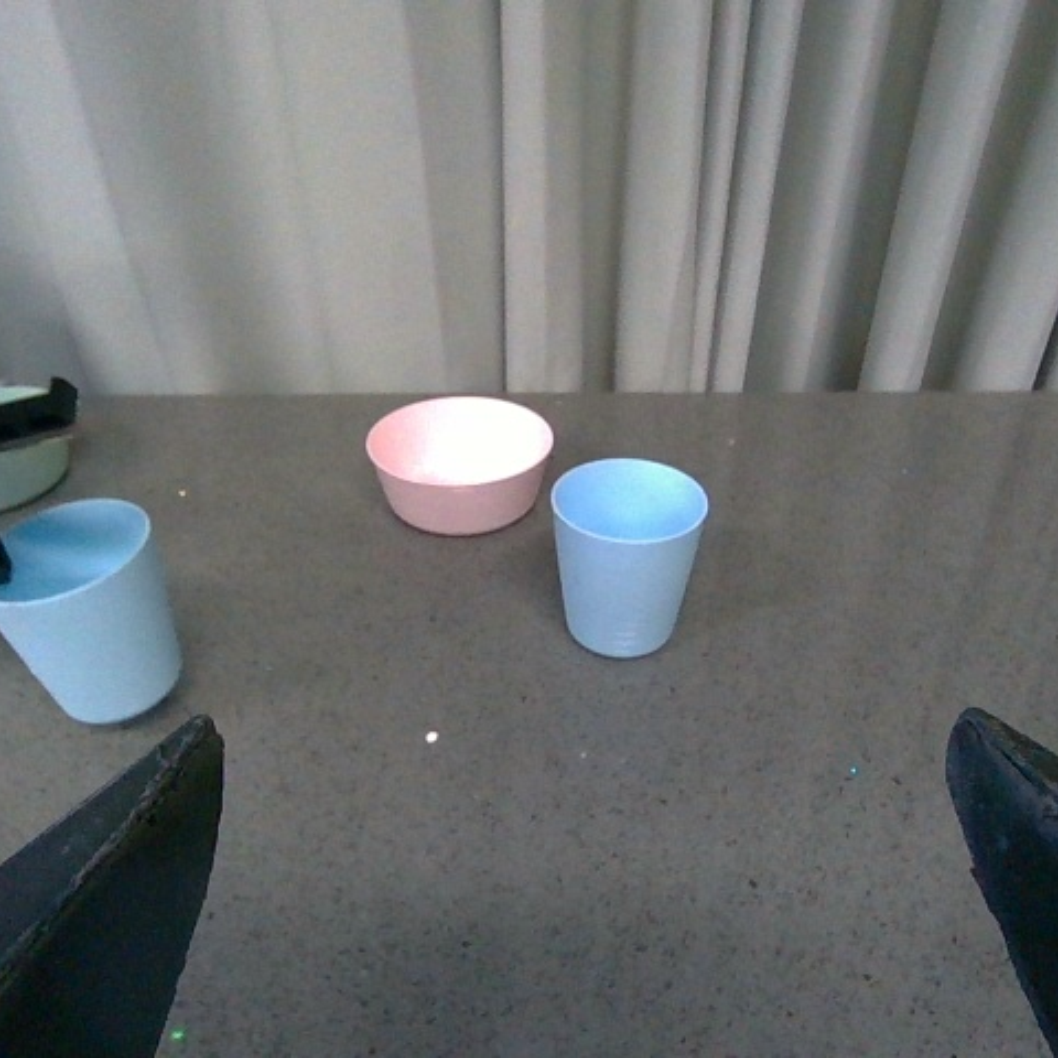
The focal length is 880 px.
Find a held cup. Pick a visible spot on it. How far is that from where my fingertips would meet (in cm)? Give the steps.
Where the fingertips would meet: pixel (578, 736), depth ≈ 10.0 cm
Held cup: pixel (87, 607), depth ≈ 35.7 cm
Forward = object depth - fingertip depth = 35.7 - 10.0 = 25.7 cm
Right of the fingertips ≈ -18.1 cm
Down from the fingertips ≈ 0.5 cm
Total distance = √(forward² + right² + down²) = √(25.7² + (-18.1)² + 0.5²) = 31.4 cm
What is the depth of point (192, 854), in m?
0.09
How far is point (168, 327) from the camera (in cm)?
73.2
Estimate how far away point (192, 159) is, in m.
0.65
